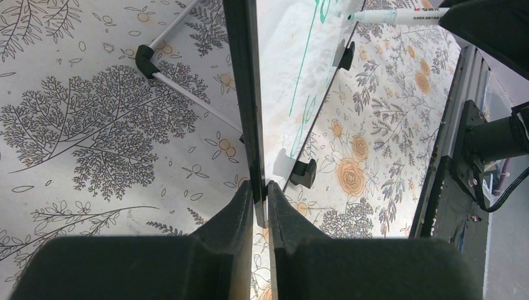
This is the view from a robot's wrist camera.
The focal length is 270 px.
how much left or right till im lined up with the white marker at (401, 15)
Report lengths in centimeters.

9.2 right

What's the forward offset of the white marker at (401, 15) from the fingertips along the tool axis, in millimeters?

102

